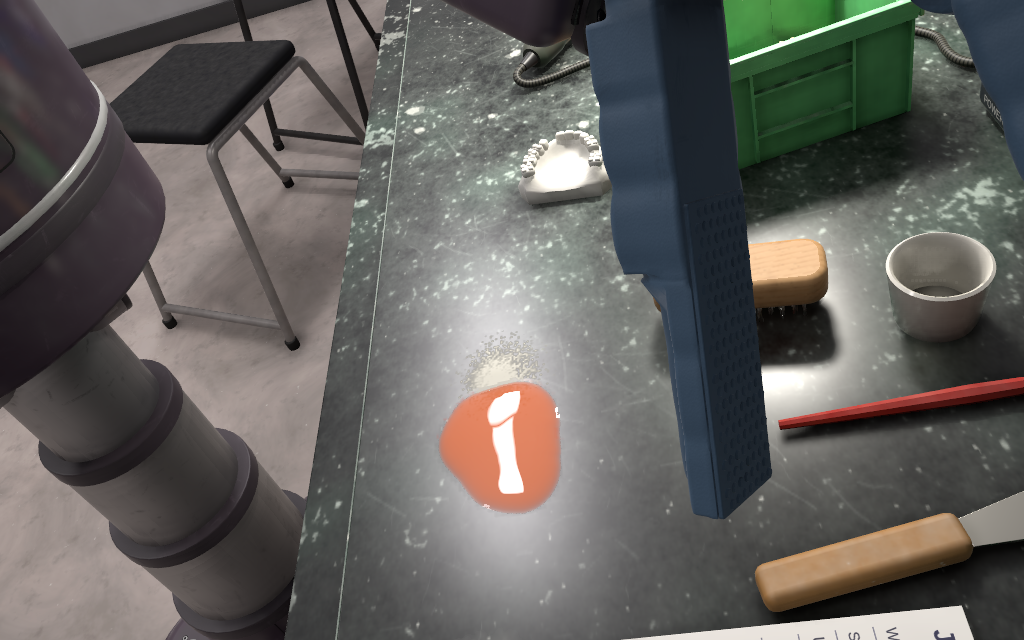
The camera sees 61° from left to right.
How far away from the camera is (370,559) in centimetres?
45.4

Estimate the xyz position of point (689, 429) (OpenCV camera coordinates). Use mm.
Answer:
(50, 31, 243)

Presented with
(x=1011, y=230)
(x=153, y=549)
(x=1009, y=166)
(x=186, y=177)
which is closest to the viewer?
(x=1011, y=230)

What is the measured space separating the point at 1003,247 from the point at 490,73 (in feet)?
1.474

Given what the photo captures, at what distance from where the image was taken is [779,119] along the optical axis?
567 millimetres

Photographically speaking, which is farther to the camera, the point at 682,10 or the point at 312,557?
the point at 312,557

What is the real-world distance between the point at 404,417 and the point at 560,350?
10.1cm

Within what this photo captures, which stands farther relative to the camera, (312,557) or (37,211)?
(37,211)

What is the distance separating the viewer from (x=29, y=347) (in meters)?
0.521

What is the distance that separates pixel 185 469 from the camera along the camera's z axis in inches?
29.05

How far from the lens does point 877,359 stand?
0.452 metres

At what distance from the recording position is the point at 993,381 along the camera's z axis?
41.6cm

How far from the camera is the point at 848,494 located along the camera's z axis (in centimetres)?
40.5

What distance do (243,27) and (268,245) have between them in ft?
1.872

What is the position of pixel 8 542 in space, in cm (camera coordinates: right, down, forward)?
(-93.9, 41.5, 161.9)

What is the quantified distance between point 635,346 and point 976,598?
0.701 feet

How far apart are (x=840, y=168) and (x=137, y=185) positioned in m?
0.467

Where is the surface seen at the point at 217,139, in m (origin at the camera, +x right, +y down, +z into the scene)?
(-0.530, -0.325, 1.563)

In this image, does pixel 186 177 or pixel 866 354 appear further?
pixel 186 177

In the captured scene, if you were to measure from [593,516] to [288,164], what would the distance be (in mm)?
2033

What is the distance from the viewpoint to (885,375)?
17.50 inches

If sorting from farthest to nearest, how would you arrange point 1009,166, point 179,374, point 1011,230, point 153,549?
1. point 179,374
2. point 153,549
3. point 1009,166
4. point 1011,230

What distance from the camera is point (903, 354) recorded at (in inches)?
17.72
